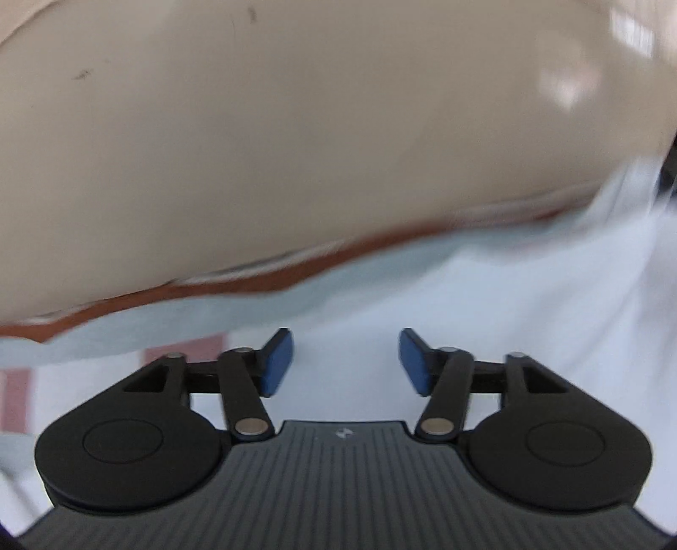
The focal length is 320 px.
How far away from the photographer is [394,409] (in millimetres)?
156

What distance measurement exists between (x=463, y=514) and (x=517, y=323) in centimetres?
17.1

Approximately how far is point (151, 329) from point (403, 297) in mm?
175

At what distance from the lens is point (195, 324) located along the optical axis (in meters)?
0.19

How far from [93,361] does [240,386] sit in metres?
0.18

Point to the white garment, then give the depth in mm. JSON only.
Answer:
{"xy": [529, 322], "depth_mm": 184}

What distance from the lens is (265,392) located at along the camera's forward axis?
0.319 feet

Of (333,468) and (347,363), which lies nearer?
(333,468)

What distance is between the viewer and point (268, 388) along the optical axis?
98 millimetres

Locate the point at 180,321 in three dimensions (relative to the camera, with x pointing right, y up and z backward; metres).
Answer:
(-0.112, -0.029, -0.194)

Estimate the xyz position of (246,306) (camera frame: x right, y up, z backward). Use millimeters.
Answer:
(-64, -18, -200)

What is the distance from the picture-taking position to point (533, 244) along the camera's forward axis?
0.741 ft

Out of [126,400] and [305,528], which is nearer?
[305,528]

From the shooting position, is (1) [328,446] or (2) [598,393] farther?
(2) [598,393]

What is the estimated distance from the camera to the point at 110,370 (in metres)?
0.17

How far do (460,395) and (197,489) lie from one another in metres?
0.07

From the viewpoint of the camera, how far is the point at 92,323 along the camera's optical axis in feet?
0.62

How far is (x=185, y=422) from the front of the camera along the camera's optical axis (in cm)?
6.3
